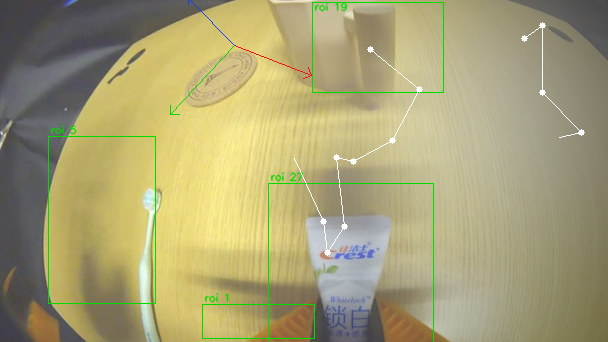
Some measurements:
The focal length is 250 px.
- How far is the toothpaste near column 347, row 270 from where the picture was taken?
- 4.8 in
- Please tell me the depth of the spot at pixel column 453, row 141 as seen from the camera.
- 6.1 in
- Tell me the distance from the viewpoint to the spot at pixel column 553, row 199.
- 4.5 in
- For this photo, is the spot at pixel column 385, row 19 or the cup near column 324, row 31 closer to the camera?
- the spot at pixel column 385, row 19
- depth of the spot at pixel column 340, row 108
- 7.4 in
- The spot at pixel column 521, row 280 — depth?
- 4.0 in
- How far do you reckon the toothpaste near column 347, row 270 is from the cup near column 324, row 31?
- 6.6 in
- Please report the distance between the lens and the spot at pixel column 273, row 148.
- 7.4 in
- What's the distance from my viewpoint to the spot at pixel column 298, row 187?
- 6.7 in
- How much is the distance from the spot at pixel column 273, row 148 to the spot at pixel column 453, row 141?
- 5.4 in
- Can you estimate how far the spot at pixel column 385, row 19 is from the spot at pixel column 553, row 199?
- 7.3 in
